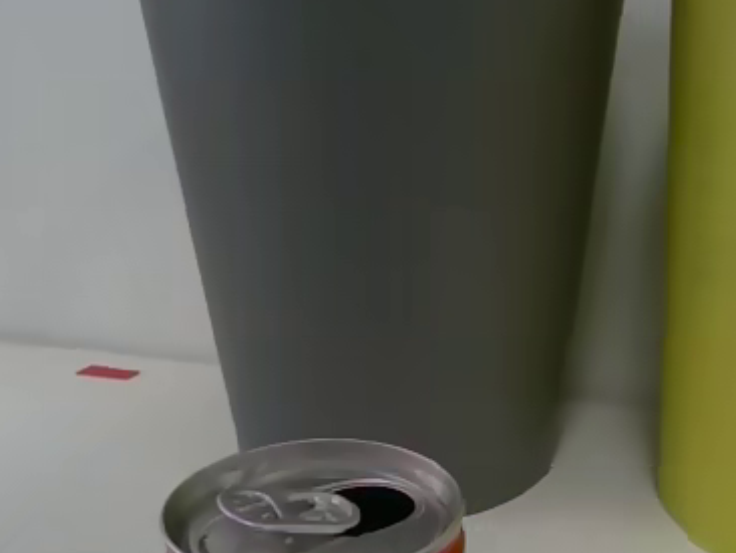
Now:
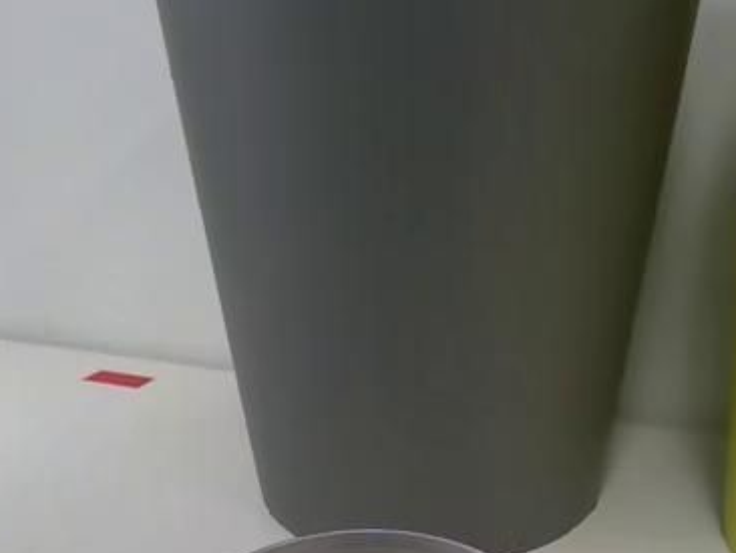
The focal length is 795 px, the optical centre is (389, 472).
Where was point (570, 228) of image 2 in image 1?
[508, 219]
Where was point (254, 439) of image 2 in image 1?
[236, 415]
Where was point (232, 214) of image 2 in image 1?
[213, 210]
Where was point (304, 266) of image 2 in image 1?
[278, 255]
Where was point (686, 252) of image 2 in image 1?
[627, 244]
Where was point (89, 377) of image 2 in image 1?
[83, 371]
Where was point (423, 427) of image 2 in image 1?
[385, 396]
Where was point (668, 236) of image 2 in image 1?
[610, 229]
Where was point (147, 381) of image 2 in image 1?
[135, 373]
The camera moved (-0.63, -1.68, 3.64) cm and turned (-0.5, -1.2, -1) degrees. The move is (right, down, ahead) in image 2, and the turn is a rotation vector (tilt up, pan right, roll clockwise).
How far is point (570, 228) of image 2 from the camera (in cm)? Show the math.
Match in image 1: (508, 219)
Lens distortion: small
Corrected for the turn = (508, 219) rotated by (0.5, 1.2, 1) degrees = (530, 213)
Shift in x = 530 - 570 = -40 px
Pixels from centre = 530 - 389 = 141 px
Depth = (focal length * move right - pixels from centre * move ahead) / shift = (795 * (-0.63) - 141 * 3.64) / (-40) = (-500.85 - 513.24) / (-40) = -1014.09 / (-40) = 25.4 cm
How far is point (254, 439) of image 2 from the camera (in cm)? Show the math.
Match in image 1: (236, 415)
Lens distortion: small
Corrected for the turn = (236, 415) rotated by (0.5, 1.2, 1) degrees = (254, 406)
Shift in y = 406 - 439 = -33 px
Pixels from centre = 406 - 472 = -66 px
Depth = (focal length * move down - pixels from centre * move ahead) / shift = (795 * (-1.68) - (-66) * 3.64) / (-33) = (-1335.6 - (-240.24)) / (-33) = -1095.36 / (-33) = 33.2 cm
